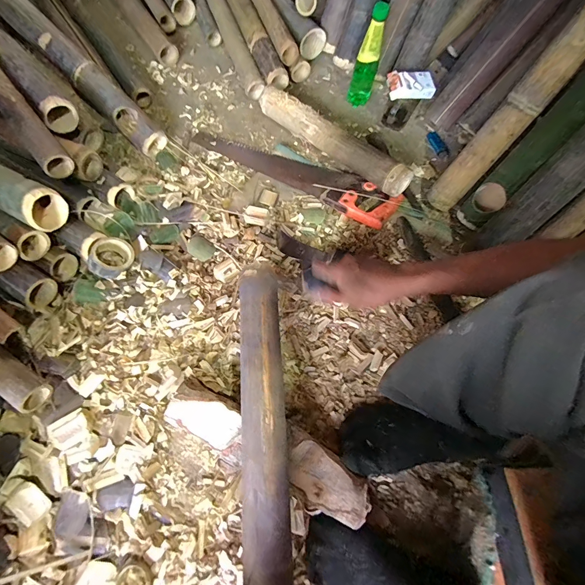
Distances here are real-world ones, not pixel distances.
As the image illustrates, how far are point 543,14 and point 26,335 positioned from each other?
1143mm

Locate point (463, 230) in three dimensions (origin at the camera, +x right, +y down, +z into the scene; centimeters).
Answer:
(35.7, -13.2, 70.6)

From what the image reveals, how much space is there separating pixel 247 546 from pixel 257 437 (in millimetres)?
122

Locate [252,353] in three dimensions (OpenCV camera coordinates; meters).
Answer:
(-0.062, 0.091, 0.490)

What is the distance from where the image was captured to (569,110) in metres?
0.537

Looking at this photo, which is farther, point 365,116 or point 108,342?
point 365,116

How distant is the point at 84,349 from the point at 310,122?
65.2cm

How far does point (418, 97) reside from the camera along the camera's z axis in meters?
0.731

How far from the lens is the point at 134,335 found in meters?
0.591

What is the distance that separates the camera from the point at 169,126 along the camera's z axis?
788mm

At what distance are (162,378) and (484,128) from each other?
729 mm

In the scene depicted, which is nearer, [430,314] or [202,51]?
[430,314]

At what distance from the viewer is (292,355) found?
603 millimetres

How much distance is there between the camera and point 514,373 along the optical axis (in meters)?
0.287

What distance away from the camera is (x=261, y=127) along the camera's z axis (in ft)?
2.638

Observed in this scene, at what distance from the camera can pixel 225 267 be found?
2.133 ft

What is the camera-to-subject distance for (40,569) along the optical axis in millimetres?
455

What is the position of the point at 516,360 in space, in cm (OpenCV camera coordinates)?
(18.2, 5.5, 27.9)

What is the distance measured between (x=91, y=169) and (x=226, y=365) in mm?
467

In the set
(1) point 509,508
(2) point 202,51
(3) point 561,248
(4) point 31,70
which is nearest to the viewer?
(3) point 561,248

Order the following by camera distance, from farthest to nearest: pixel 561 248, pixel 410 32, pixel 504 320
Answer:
pixel 410 32 > pixel 561 248 > pixel 504 320

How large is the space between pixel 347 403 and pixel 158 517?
0.341 m

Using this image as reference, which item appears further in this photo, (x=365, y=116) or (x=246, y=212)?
(x=365, y=116)
